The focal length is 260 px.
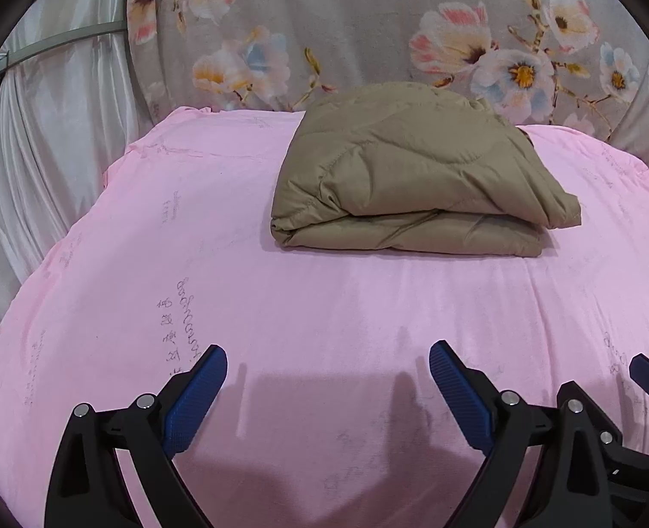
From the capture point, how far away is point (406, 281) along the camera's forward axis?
178 mm

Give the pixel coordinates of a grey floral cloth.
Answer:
(369,41)

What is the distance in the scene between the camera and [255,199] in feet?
0.970

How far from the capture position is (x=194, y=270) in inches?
8.32

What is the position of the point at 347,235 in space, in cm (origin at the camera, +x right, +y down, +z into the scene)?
(1.7, -2.1, 19.5)

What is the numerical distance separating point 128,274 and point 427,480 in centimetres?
29.4

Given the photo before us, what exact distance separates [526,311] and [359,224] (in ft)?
0.456

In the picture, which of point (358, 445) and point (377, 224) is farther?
point (377, 224)

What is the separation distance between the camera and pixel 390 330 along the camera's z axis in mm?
150

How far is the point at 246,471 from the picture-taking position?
0.095 metres

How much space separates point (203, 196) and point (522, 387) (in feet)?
1.282

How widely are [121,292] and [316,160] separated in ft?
0.705

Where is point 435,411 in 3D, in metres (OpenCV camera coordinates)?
(0.055, 0.073, 0.109)

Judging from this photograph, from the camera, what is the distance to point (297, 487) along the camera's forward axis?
0.292 feet

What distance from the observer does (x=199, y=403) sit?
0.261ft

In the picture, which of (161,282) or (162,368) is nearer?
(162,368)

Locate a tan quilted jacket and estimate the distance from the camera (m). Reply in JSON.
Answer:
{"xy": [417, 170], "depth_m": 0.162}

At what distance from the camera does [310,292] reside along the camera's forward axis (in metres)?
0.180

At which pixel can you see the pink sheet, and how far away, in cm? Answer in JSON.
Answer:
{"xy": [198, 248], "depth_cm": 23.7}

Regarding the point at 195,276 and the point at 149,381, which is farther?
the point at 195,276
